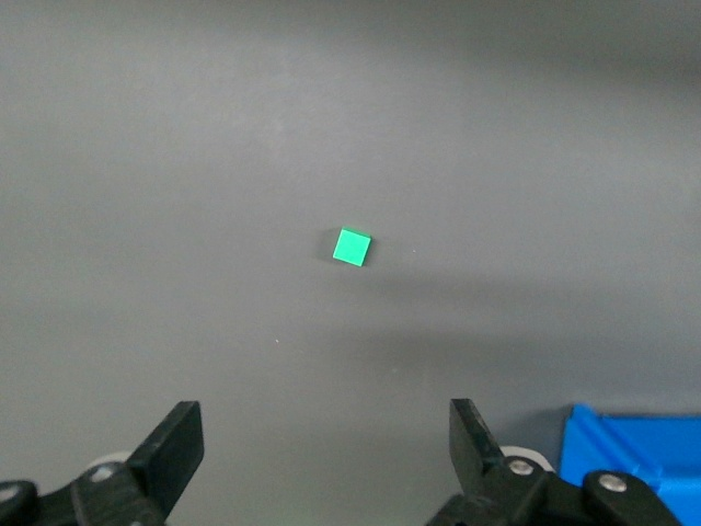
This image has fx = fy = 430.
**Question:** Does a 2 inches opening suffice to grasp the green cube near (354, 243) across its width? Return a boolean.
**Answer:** True

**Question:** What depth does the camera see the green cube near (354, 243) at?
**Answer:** About 516 millimeters.

